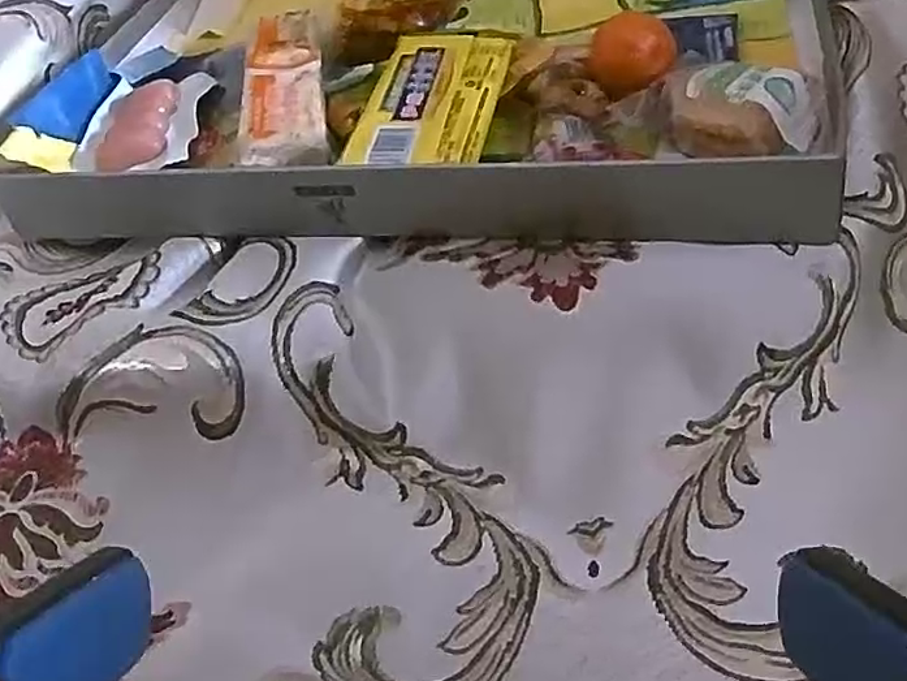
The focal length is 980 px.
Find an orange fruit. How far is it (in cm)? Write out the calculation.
Location: (630, 50)
Edge pixels: (591, 76), (666, 26)
Span in pixels = √((666 - 591)² + (76 - 26)²) = 90 px
Real span ≈ 3.7 cm
Distance = focal length · real span / span in pixels = 980 · 3.7 / 90 = 40.3 cm
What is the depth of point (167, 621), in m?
0.257
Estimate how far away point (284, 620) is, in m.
0.260
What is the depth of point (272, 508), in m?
0.303
